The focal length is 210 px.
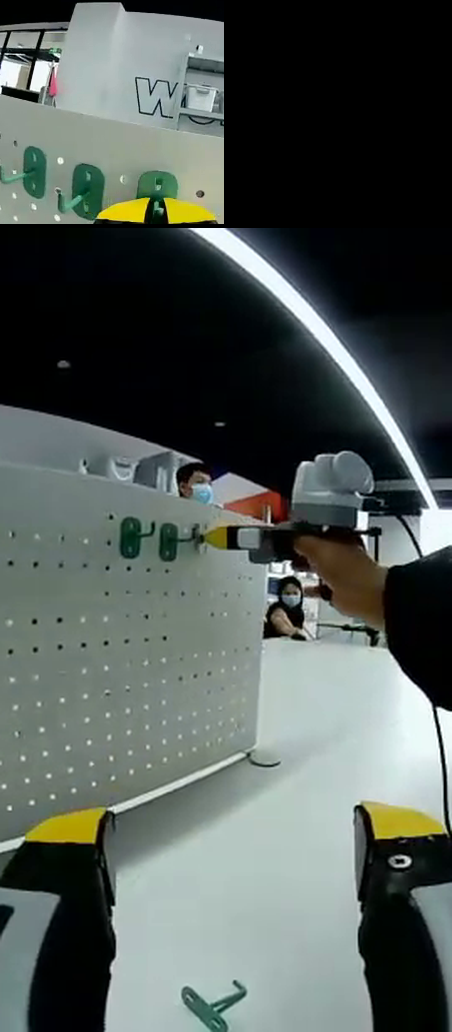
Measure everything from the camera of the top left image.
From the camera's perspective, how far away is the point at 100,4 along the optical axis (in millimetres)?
2763

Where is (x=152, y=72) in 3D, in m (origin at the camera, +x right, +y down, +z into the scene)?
(0.507, -0.500, 2.617)

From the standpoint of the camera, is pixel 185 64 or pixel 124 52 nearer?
pixel 185 64

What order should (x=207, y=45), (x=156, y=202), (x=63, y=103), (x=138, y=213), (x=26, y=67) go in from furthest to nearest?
1. (x=26, y=67)
2. (x=63, y=103)
3. (x=207, y=45)
4. (x=156, y=202)
5. (x=138, y=213)

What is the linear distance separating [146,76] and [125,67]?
30.9 cm

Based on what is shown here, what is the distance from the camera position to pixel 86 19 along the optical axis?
279.2cm

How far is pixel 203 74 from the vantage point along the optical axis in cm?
233.8

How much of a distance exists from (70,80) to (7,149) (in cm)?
264.9

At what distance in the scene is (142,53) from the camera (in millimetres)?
2683

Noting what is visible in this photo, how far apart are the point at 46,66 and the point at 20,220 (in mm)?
3886

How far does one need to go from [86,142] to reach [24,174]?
0.195 feet

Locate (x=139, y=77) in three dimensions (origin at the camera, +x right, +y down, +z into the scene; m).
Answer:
(0.347, -0.439, 2.666)

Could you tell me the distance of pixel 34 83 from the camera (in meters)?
3.814

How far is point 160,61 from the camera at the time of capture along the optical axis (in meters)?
2.597

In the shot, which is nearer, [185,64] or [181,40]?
[185,64]

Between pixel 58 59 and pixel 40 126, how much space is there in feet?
12.231

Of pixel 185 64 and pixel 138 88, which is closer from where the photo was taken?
pixel 185 64

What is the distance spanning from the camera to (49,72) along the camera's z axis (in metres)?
2.735

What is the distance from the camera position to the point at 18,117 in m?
0.175

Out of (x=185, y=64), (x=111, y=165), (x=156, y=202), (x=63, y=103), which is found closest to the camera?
(x=156, y=202)

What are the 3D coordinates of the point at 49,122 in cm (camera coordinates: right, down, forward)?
(-4.9, 0.9, 16.2)

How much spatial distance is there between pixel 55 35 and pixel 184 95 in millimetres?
2853

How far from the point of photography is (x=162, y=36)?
2.620 metres
